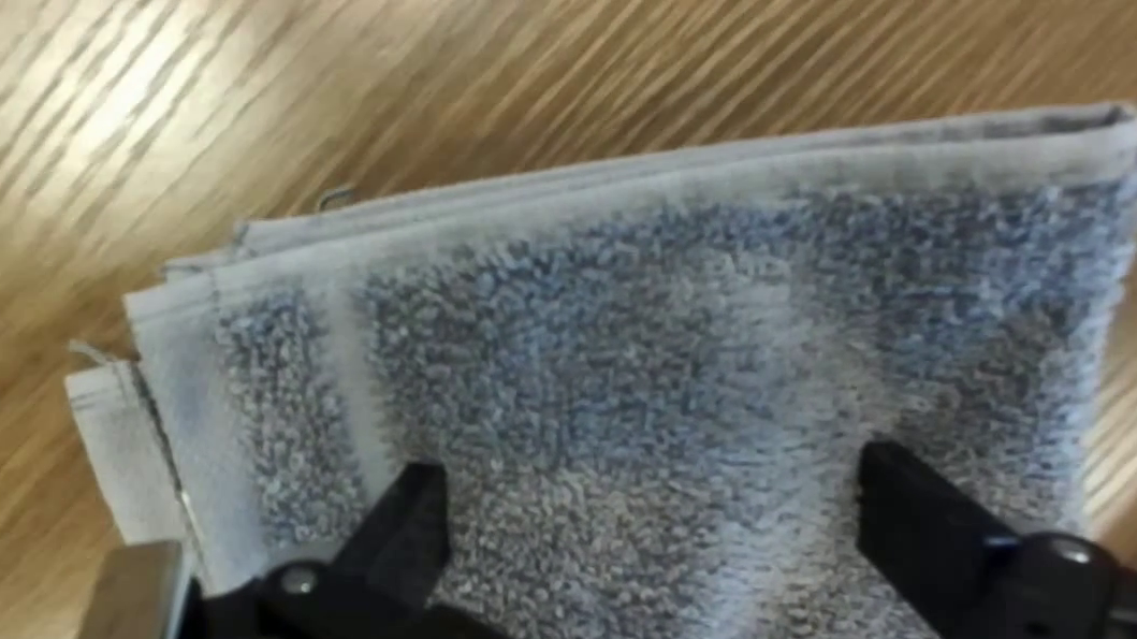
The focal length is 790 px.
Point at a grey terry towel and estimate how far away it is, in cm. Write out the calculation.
Position in the image: (595, 364)
Opposite edges: (178, 477), (1097, 376)
Span in the image = √((1097 - 178)² + (477 - 376)²) = 925 px
Real span ≈ 17.7 cm
Distance from the camera = focal length · real span / span in the image = 790 · 17.7 / 925 = 15.1 cm
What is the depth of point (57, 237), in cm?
14.7
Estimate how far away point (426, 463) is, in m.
0.157
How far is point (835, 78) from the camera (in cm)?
14.9
